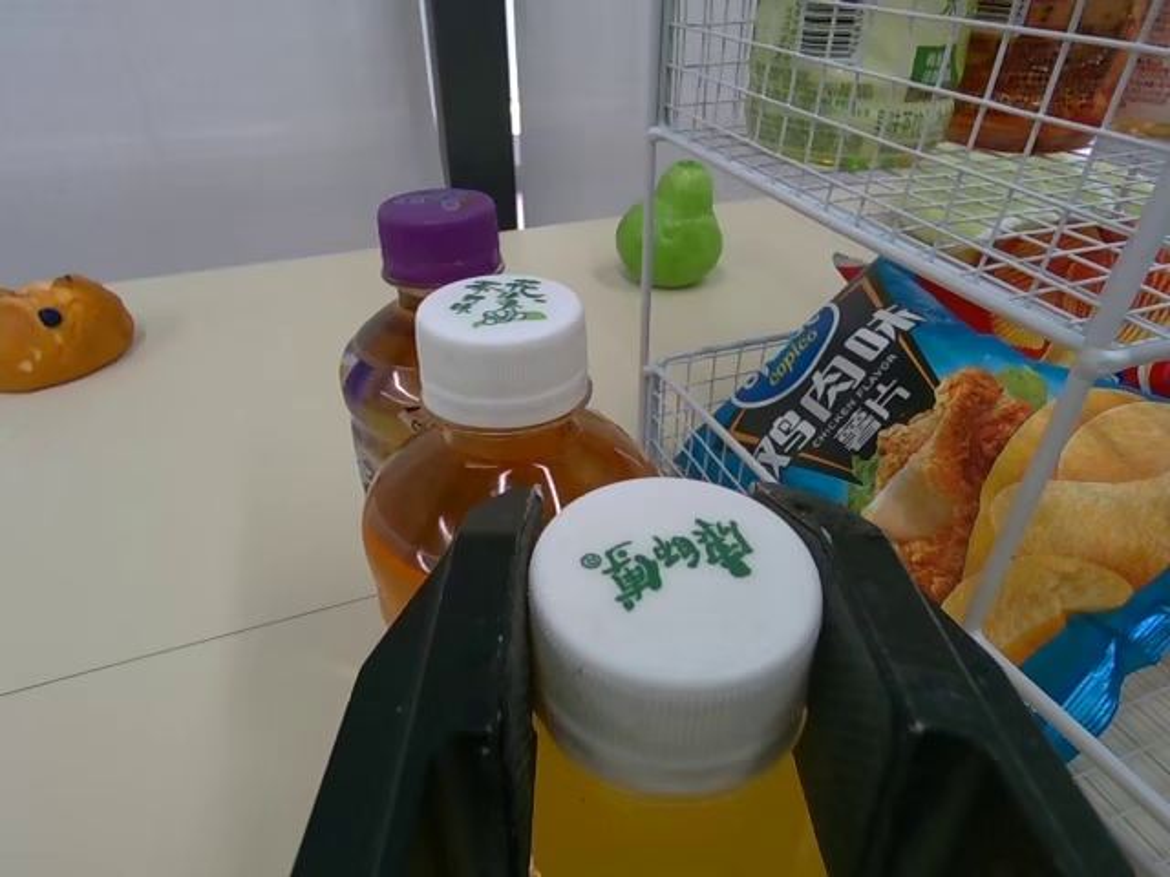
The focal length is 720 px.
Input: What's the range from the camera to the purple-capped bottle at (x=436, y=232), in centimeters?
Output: 17.1
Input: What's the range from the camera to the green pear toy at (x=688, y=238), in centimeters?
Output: 49.8
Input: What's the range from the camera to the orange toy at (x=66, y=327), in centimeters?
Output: 40.9
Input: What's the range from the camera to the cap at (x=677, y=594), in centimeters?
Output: 7.2
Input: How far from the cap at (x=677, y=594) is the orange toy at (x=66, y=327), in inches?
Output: 18.3
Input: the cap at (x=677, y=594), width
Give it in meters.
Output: 0.028
